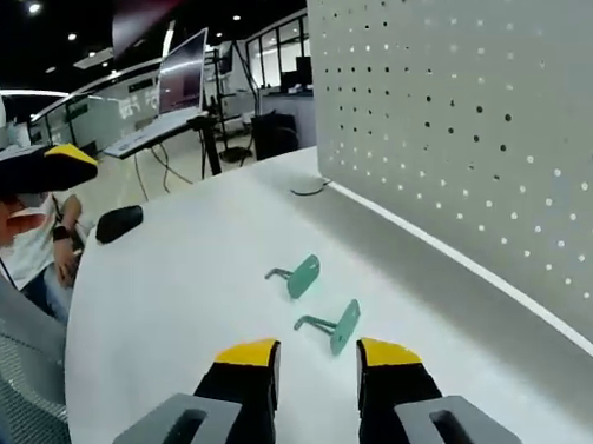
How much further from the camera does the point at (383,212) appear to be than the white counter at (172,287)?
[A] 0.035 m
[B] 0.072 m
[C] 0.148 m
B
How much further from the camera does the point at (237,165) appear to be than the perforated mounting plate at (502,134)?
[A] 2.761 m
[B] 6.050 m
A
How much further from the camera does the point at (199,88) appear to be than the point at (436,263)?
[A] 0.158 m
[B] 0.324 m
B
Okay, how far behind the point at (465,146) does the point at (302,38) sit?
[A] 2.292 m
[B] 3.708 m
B
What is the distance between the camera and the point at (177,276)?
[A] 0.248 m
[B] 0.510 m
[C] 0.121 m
A
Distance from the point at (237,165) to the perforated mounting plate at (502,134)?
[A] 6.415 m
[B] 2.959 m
B
